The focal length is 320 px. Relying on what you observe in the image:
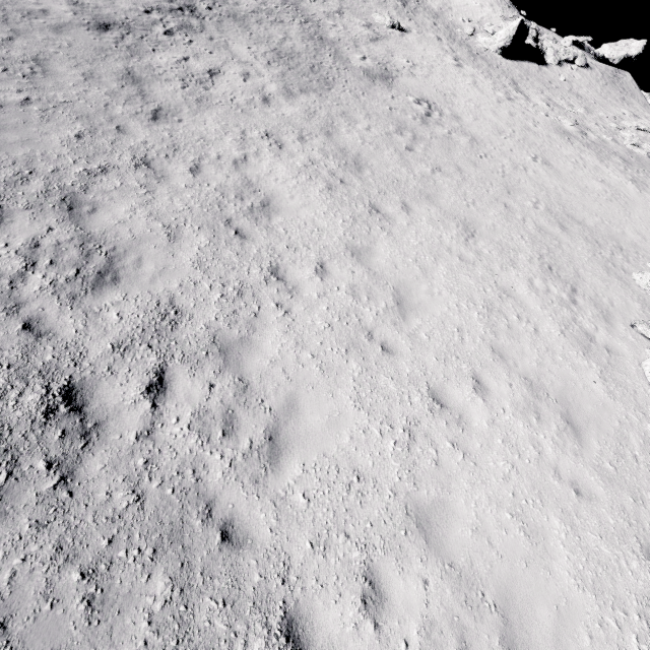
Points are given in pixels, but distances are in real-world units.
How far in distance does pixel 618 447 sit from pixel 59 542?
366 inches

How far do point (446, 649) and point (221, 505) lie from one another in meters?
3.38

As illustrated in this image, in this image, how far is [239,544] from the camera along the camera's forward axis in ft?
13.8

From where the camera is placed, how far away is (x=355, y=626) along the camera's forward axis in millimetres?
4043

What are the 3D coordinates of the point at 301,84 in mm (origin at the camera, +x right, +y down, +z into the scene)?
(-962, -9683, 13102)

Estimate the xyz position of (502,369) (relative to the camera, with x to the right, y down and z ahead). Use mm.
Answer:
(3858, 962, 7074)

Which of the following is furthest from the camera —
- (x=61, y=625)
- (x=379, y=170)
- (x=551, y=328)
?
(x=379, y=170)

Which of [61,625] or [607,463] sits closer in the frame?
[61,625]

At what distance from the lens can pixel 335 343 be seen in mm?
6418

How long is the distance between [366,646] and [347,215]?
8.52 meters

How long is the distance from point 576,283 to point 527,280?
168 cm

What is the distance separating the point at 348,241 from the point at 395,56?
1780 cm

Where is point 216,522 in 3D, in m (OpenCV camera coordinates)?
(-1.41, 2.58, 4.25)

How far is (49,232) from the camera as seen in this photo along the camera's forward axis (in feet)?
19.0

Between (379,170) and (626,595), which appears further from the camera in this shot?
(379,170)

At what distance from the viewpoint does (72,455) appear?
13.4ft

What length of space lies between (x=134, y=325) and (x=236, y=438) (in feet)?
8.26

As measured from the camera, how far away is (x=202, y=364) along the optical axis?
540 cm

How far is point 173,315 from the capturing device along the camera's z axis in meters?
5.71

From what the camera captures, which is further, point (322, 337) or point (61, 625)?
point (322, 337)

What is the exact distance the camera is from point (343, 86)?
46.7 feet

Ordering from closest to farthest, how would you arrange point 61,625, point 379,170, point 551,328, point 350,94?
point 61,625
point 551,328
point 379,170
point 350,94

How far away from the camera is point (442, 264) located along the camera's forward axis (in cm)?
870
